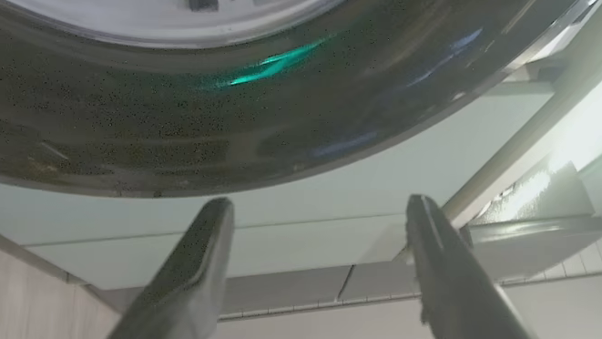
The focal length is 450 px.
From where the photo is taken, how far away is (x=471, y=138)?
1.918 feet

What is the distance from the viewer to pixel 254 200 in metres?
0.714

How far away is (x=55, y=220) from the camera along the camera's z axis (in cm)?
73.1

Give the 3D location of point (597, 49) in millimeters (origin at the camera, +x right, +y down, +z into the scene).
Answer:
(308, -125, 438)

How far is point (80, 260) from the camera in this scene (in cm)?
94.6

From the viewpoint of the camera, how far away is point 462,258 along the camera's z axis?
0.287 feet

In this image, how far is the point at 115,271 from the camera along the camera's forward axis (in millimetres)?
1035

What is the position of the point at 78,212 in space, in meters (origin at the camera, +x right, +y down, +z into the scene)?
(-0.339, 0.066, 0.708)

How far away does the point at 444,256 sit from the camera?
8.9 centimetres

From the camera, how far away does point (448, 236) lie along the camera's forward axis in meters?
0.093

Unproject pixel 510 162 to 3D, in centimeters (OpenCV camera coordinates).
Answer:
(30.1, -1.0, 62.7)

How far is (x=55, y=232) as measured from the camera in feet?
2.559
